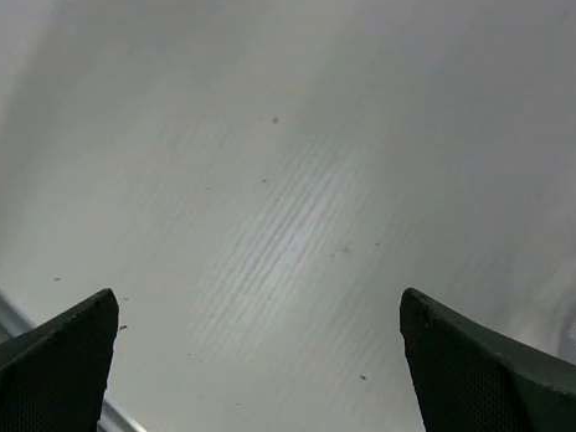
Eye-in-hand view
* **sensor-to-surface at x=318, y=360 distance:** 261 millimetres
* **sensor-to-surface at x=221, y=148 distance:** 287 millimetres
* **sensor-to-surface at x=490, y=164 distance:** 238 millimetres
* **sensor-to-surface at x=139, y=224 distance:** 303 millimetres
